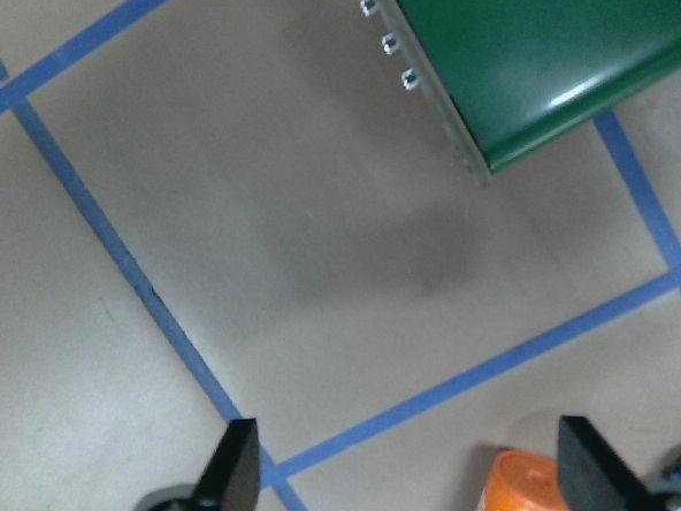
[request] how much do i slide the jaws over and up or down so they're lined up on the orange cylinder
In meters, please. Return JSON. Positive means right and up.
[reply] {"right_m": 0.061, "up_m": -0.070}
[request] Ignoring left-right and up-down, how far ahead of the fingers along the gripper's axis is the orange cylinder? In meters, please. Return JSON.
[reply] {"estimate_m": 0.090}
